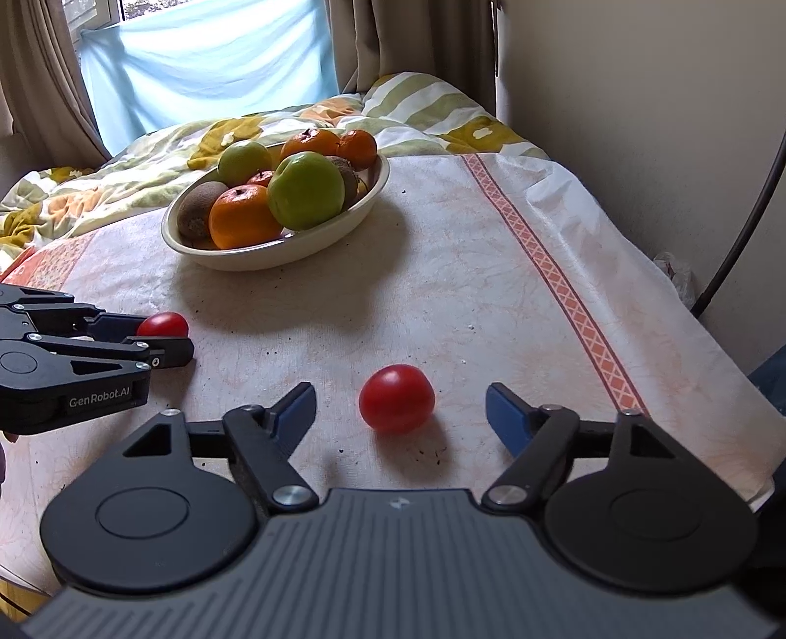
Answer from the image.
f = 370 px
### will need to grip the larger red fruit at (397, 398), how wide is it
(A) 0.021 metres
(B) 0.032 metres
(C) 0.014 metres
(B) 0.032 metres

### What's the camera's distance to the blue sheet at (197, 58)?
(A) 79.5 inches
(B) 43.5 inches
(B) 43.5 inches

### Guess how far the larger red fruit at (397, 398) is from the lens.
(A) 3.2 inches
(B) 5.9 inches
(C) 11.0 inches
(B) 5.9 inches

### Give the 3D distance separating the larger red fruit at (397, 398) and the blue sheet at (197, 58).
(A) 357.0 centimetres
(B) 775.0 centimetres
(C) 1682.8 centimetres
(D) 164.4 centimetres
(D) 164.4 centimetres

